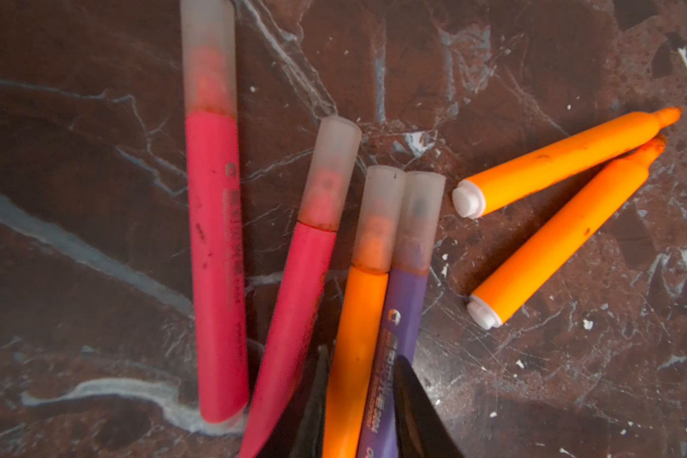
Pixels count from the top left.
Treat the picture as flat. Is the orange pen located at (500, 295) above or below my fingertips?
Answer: Above.
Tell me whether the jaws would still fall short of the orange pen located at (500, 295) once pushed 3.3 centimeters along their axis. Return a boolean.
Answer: False
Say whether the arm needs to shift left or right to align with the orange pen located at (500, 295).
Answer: Right.
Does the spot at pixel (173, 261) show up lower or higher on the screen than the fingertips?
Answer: Higher.
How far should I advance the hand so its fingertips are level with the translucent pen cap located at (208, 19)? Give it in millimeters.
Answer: ~41 millimeters.
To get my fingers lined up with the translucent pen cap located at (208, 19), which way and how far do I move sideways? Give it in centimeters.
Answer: Left: 4.7 centimeters.
